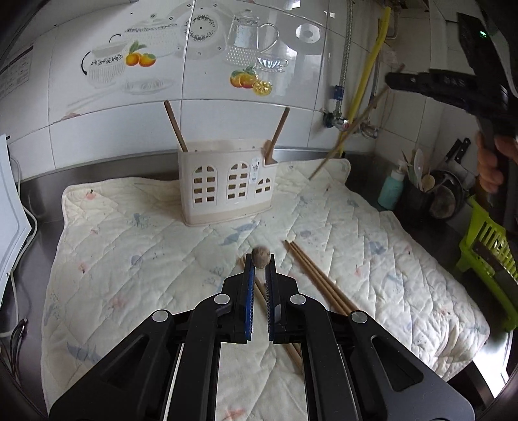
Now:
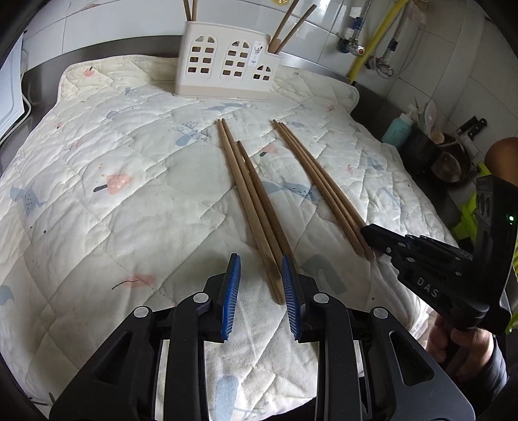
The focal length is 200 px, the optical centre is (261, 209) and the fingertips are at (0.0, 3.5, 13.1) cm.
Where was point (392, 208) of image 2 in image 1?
[396, 292]
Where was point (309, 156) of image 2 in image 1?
[323, 276]
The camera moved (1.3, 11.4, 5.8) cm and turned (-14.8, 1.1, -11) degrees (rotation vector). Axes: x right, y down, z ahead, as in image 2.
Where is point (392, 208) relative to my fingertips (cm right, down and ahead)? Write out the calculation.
In image 1: (396, 292)
Lens distortion: too large to triangulate
Estimated depth ≈ 24.4 cm
Right of the camera ≈ 19.0 cm
Down from the camera ≈ -0.1 cm
From the fingertips = (right, down, depth) - fingertips = (19.0, -0.1, 24.4) - (0.0, 3.5, 13.1) = (19.0, -3.6, 11.3) cm
Would the fingertips close on that exact spot? no
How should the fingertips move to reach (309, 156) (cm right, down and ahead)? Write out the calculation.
In image 1: (323, 276)
Lens distortion: too large to triangulate
Estimated depth ≈ 25.3 cm
Right of the camera ≈ 6.3 cm
Down from the camera ≈ -7.1 cm
From the fingertips = (right, down, depth) - fingertips = (6.3, -7.1, 25.3) - (0.0, 3.5, 13.1) = (6.3, -10.6, 12.2) cm
Would the fingertips close on that exact spot? no
